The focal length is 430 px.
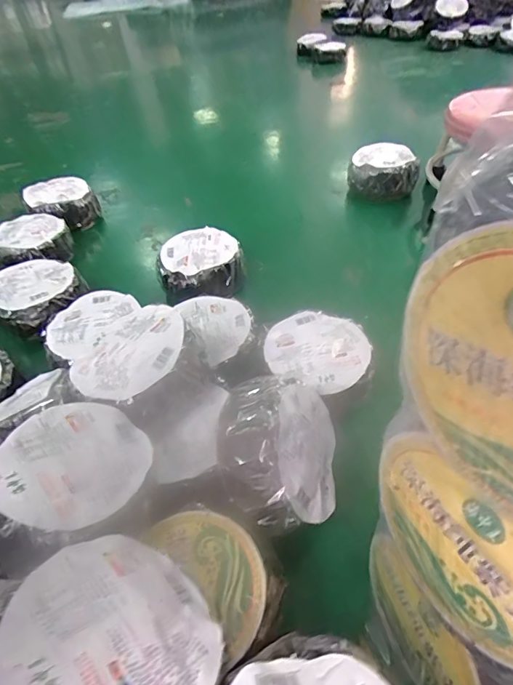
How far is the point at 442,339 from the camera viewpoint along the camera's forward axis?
20.8 centimetres

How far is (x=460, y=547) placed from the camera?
11.04 inches

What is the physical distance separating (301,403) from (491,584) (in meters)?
0.285

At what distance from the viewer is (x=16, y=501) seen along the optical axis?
40.4cm

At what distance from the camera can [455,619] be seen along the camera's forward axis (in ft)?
1.021

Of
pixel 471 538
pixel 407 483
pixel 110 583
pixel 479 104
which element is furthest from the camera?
pixel 479 104

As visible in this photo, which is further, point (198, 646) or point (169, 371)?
point (169, 371)

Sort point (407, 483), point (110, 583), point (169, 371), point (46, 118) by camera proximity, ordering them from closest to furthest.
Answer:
point (407, 483)
point (110, 583)
point (169, 371)
point (46, 118)

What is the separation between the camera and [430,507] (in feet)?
0.976

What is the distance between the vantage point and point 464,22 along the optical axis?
6.712 ft

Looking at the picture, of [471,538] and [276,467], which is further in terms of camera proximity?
[276,467]

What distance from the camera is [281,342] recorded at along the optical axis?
2.227 ft

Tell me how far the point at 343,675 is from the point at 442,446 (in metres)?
0.195

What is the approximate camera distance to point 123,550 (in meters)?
0.382

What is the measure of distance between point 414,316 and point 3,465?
419 mm

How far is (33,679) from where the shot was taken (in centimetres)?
27.8

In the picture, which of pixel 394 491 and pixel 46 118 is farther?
pixel 46 118

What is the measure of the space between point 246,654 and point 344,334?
1.431 feet

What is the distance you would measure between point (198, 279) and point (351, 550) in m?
0.538

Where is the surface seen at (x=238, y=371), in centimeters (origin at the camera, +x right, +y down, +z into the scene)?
(-2.7, 4.3, 64.7)

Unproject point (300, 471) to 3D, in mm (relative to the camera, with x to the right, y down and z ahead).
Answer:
(49, 144, 477)

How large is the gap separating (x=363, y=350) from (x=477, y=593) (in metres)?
0.402

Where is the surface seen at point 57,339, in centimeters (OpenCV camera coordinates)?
(-33.3, -0.5, 71.5)
